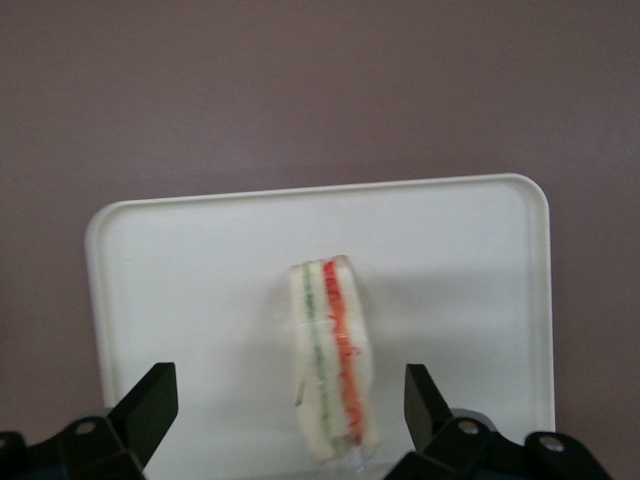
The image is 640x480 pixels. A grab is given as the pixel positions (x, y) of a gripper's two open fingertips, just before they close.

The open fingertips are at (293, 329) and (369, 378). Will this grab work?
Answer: No

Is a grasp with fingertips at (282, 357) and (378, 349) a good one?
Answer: Yes

